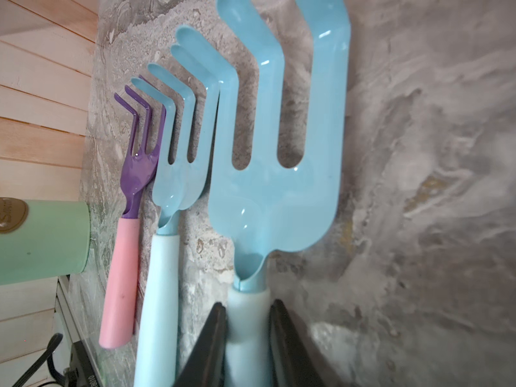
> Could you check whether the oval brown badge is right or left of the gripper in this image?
left
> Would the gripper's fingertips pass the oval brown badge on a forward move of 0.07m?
no
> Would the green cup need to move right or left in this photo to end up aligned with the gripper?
right
